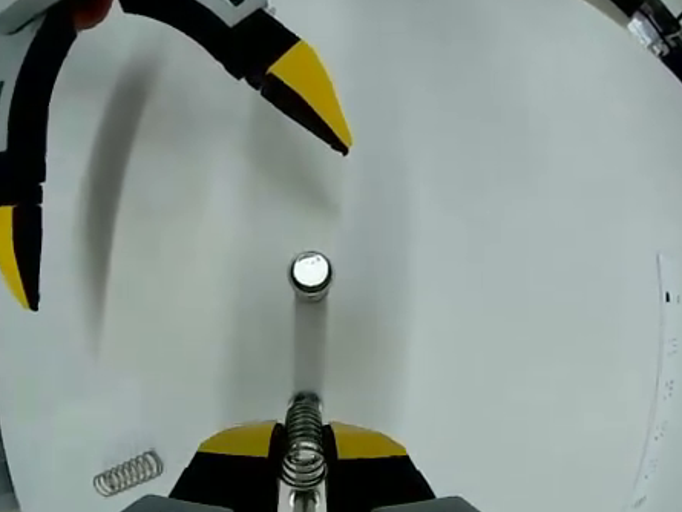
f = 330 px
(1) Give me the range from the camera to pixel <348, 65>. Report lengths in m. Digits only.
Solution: 0.195
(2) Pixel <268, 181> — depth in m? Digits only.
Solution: 0.171
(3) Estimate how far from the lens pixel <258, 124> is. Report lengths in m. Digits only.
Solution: 0.178
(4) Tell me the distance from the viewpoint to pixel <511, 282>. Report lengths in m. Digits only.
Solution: 0.173
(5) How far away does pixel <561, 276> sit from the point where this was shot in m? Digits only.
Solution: 0.179
